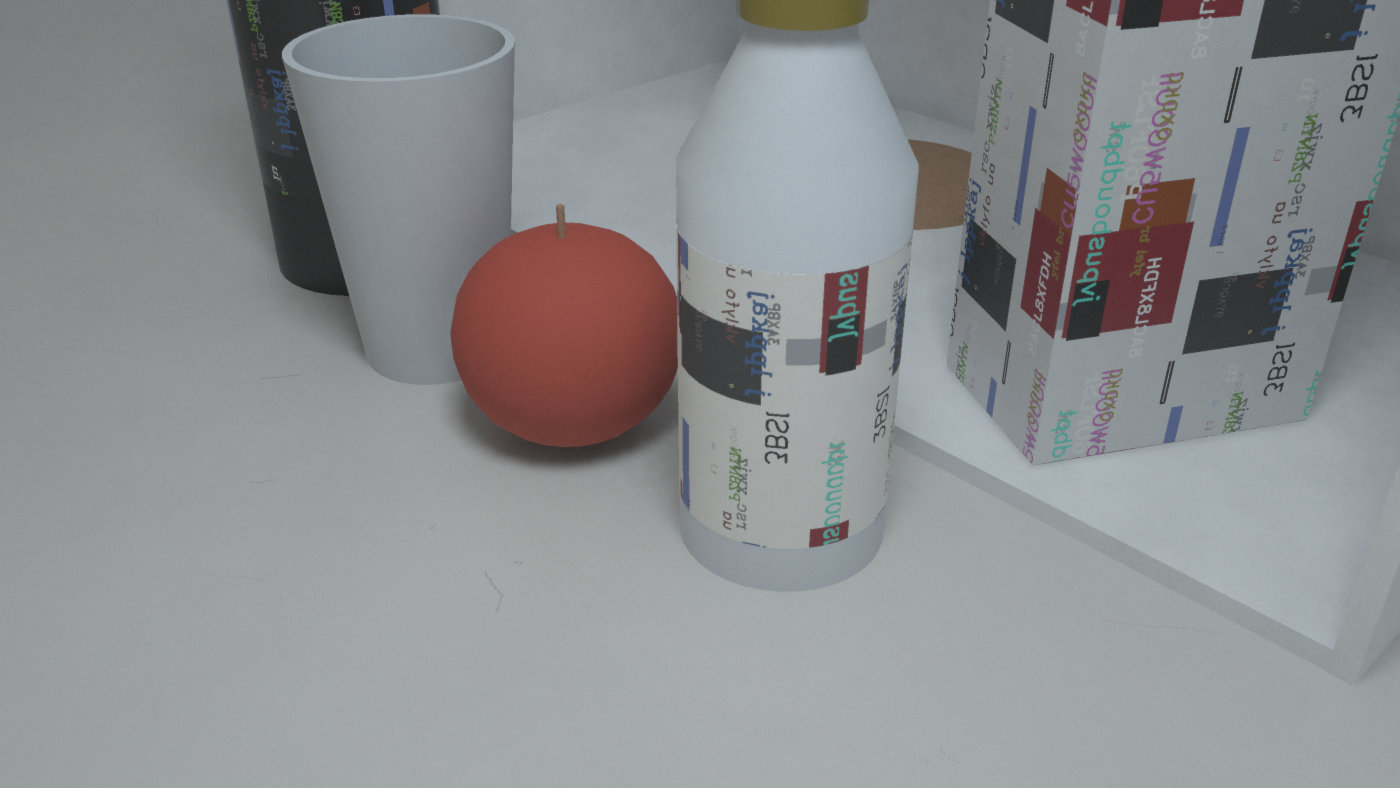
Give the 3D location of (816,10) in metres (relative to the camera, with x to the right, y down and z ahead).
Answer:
(0.026, -0.084, 0.276)

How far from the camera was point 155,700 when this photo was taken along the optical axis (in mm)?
310

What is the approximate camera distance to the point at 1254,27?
32.3 cm

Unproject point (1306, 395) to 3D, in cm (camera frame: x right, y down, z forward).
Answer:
(19.2, 0.0, 39.8)

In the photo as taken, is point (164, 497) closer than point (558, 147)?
Yes

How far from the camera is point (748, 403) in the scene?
31.5 cm

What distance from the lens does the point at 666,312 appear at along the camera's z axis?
38.1cm

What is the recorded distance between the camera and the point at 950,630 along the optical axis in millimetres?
331

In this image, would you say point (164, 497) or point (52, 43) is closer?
point (164, 497)

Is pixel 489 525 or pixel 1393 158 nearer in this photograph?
pixel 489 525

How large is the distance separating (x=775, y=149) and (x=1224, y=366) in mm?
179

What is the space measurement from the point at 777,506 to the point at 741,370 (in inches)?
1.61

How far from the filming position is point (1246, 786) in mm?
287

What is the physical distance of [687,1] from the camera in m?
0.69

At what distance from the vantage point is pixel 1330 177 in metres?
0.35

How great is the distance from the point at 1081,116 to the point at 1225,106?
0.04 m

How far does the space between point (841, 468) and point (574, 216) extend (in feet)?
0.83
